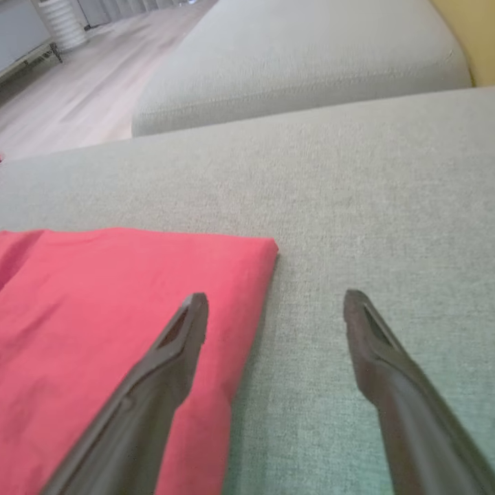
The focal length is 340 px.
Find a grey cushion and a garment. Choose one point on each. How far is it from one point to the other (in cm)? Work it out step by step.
Grey cushion: at (278, 56), depth ≈ 52.8 cm
Garment: at (54, 303), depth ≈ 18.4 cm
Offset across the image ≈ 38.3 cm
Depth offset = 52.8 - 18.4 = 34.4 cm
Distance = √(offset across the image² + depth offset²) = √(38.3² + 34.4²) = 51.5 cm
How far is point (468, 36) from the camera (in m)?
0.496
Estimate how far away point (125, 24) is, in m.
3.135
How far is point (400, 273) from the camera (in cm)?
18.2
